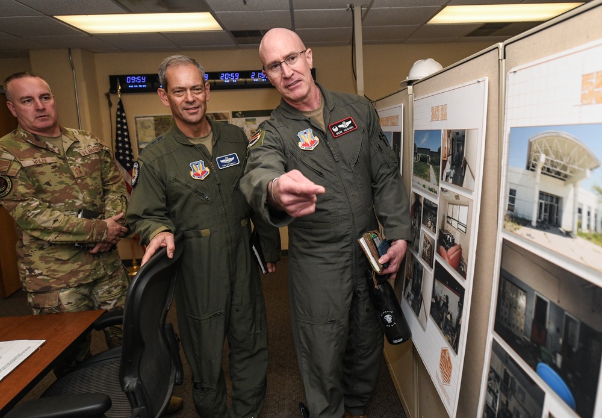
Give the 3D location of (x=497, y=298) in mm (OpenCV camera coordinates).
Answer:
(421, 191, 811)

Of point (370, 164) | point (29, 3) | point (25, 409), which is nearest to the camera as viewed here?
point (25, 409)

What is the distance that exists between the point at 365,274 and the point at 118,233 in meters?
1.20

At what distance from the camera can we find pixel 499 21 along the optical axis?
3.69 m

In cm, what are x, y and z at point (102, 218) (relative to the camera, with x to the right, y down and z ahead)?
(-99, 5, 188)

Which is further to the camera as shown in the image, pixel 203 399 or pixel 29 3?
pixel 29 3

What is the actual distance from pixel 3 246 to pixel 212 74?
9.01ft

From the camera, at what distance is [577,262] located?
0.58 m

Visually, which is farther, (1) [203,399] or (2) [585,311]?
(1) [203,399]

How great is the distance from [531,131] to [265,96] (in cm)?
402

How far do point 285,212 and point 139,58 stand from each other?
13.1ft

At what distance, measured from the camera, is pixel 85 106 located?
4.04m

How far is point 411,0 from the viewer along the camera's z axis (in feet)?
9.49

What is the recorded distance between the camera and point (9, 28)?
312 cm

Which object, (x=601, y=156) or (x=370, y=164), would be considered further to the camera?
(x=370, y=164)

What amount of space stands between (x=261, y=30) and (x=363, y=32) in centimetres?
103

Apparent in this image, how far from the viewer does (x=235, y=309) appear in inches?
67.9

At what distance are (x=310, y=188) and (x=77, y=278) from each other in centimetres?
142

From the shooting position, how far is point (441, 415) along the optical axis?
52.6 inches

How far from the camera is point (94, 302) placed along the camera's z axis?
1880 mm

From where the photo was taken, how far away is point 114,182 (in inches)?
78.5

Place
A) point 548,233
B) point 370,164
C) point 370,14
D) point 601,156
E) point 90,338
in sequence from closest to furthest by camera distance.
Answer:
point 601,156 < point 548,233 < point 370,164 < point 90,338 < point 370,14

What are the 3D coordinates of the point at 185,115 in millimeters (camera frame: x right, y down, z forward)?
(-489, -397, 1605)
